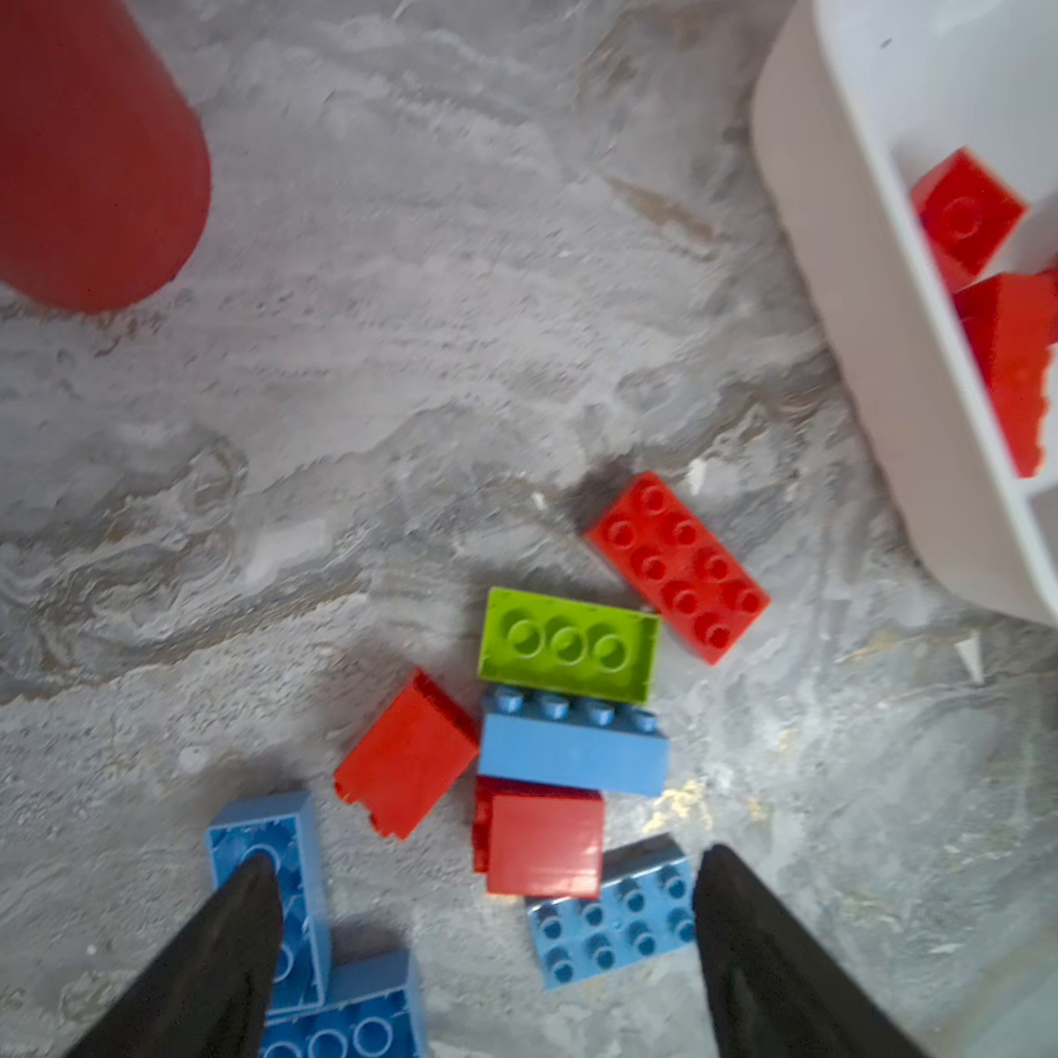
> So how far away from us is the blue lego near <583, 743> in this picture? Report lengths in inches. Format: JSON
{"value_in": 7.8}
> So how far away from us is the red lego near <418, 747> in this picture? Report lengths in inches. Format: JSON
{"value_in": 7.7}
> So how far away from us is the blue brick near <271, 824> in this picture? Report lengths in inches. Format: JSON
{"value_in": 8.0}
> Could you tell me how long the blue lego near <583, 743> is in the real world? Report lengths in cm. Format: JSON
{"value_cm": 6.3}
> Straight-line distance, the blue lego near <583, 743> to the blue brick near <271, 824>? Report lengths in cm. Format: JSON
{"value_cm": 11.0}
